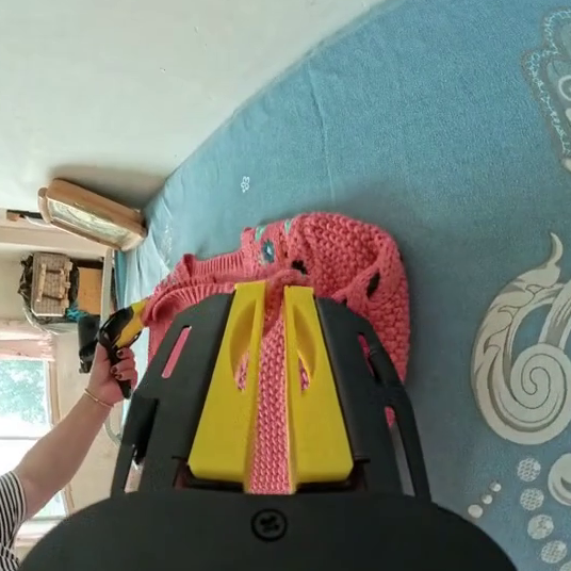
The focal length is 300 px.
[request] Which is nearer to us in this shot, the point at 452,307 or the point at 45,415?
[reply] The point at 452,307
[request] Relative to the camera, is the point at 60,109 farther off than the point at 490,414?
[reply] Yes
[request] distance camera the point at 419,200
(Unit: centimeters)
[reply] About 21 cm
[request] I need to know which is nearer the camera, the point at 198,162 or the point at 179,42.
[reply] The point at 179,42
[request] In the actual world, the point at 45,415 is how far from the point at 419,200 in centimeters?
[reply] About 403 cm
